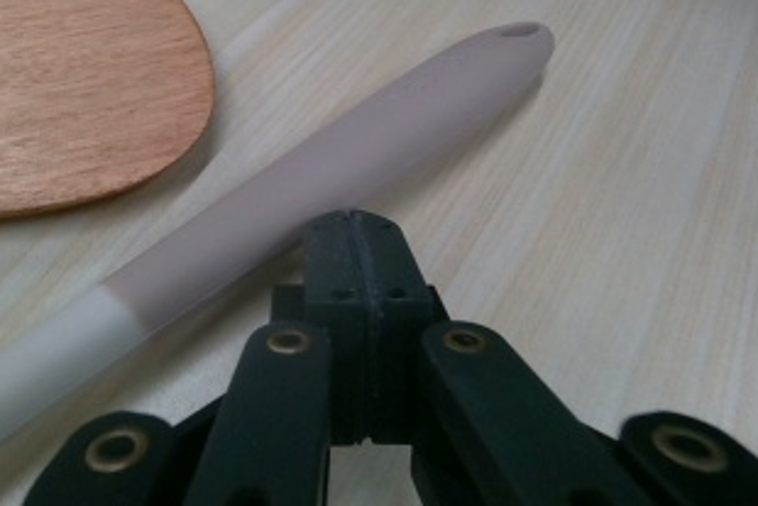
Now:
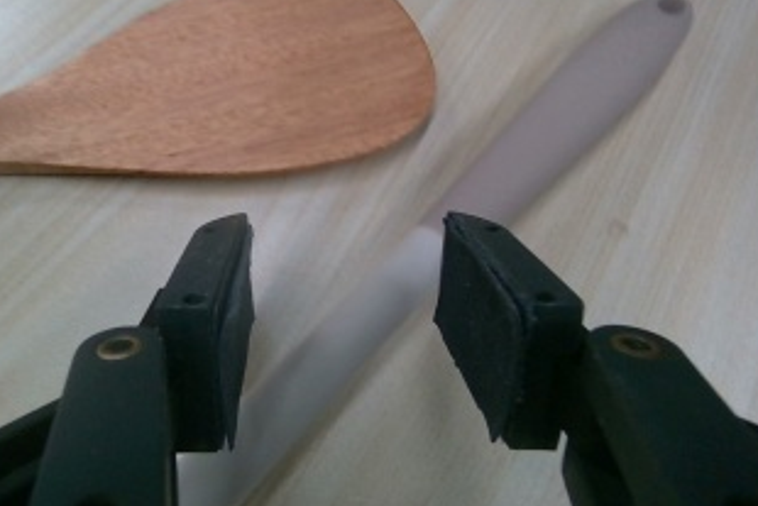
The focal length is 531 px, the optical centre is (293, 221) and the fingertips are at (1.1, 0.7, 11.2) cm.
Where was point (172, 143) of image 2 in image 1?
out of view
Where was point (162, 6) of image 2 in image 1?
out of view
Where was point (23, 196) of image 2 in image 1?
out of view
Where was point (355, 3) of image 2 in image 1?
[140, 16]
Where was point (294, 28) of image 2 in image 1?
[57, 41]
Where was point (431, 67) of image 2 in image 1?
[214, 93]
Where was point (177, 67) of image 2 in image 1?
out of view
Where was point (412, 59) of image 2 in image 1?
[189, 84]
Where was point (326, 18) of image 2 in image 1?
[99, 31]
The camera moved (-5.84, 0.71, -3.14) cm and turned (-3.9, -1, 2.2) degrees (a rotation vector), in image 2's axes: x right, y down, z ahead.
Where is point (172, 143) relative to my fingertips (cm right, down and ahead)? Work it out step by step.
Match in image 1: out of view, so can't triangulate
Depth ≈ 14.0 cm
Right of the camera = (x − centre x) × depth / focal length = (172 − 293) × 14.0 / 531 = -3.2 cm
Down from the camera = (y − centre y) × depth / focal length = (143 − 221) × 14.0 / 531 = -2.1 cm
Offset = (right, down, depth) − fingertips = (-3.2, -2.1, 14.0) − (1.1, 0.7, 11.2) = (-4.3, -2.8, 2.8) cm
Between the fingers? no
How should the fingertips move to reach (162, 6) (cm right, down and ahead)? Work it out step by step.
Match in image 1: out of view, so can't triangulate
Depth ≈ 15.9 cm
Right of the camera = (x − centre x) × depth / focal length = (162 − 293) × 15.9 / 531 = -3.9 cm
Down from the camera = (y − centre y) × depth / focal length = (6 − 221) × 15.9 / 531 = -6.4 cm
Offset = (right, down, depth) − fingertips = (-3.9, -6.4, 15.9) − (1.1, 0.7, 11.2) = (-5.0, -7.1, 4.7) cm
Between the fingers? no
